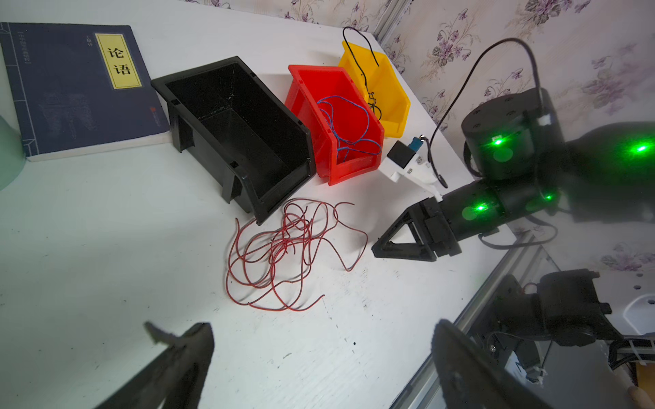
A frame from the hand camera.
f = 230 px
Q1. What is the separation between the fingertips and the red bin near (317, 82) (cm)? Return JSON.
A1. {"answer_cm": 39.5}

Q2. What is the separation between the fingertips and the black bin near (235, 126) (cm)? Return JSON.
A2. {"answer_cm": 33.4}

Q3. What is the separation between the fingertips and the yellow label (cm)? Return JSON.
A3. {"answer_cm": 41.6}

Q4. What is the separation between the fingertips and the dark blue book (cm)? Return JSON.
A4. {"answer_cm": 36.7}

